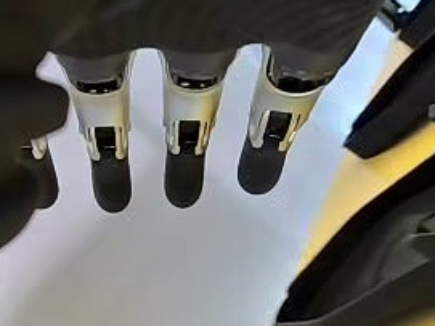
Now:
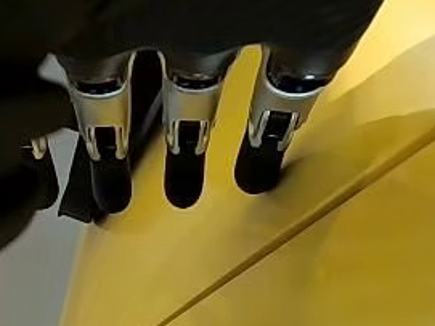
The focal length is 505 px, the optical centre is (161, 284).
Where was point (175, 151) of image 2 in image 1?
on the gripper
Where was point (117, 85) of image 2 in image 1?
on the gripper
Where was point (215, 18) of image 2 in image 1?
on the gripper
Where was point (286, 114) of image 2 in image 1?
on the gripper
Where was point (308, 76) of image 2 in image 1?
on the gripper
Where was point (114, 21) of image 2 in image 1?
on the gripper
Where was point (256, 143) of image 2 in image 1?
on the gripper
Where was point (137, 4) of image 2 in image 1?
on the gripper
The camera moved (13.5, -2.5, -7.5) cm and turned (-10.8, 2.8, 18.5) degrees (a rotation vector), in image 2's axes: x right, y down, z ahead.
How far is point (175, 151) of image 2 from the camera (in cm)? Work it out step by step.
Match in image 1: it moves with the camera, so can't triangulate
Depth by eye ~ 17.4 cm
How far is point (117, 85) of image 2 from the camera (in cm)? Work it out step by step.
Match in image 1: it moves with the camera, so can't triangulate
Depth by eye ~ 13.9 cm
